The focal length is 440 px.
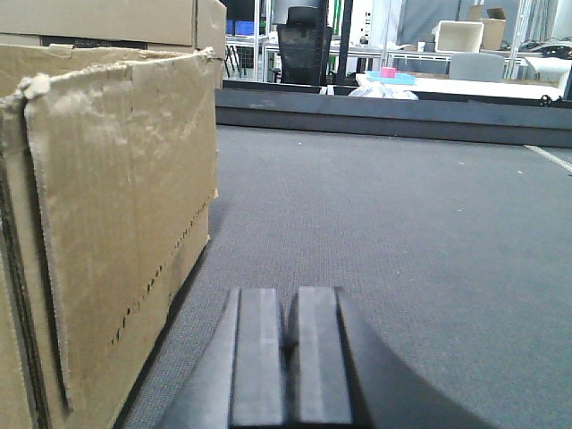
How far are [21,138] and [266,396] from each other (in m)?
0.138

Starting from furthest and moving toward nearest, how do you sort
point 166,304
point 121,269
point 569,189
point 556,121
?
point 556,121 → point 569,189 → point 166,304 → point 121,269

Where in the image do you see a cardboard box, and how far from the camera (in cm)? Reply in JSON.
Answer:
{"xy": [117, 224], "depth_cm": 20.6}

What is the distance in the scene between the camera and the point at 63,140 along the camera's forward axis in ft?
0.496

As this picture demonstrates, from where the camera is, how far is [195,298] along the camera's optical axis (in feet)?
1.287

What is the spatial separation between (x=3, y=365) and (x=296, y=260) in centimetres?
30.7

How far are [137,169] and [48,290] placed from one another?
84 millimetres

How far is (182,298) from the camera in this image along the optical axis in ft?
1.266

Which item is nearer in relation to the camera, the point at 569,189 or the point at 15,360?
the point at 15,360

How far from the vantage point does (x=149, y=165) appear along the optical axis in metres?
0.253

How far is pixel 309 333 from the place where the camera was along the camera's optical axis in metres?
0.091

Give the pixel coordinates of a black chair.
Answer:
[304, 46]

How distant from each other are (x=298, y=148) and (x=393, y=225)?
399mm

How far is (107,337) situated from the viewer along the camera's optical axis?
0.658ft

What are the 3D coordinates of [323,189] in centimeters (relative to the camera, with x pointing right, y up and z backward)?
(5.8, 1.8, -66.2)

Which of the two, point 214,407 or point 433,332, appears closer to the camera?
point 214,407

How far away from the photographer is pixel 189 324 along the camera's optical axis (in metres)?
0.353

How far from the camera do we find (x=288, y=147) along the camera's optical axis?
3.013 feet

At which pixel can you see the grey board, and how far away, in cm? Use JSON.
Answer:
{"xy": [402, 232], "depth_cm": 53.0}

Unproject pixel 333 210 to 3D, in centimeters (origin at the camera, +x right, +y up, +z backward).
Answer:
(6.5, -1.3, -58.7)
